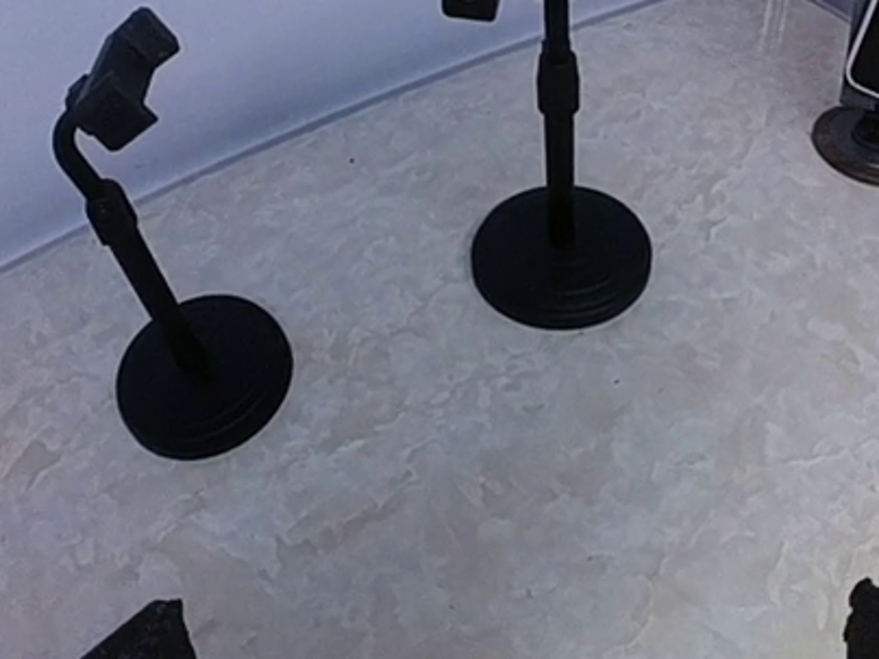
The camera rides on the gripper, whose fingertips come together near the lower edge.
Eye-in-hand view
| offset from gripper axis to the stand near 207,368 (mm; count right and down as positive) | (-176, 151) |
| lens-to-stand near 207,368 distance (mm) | 421 |
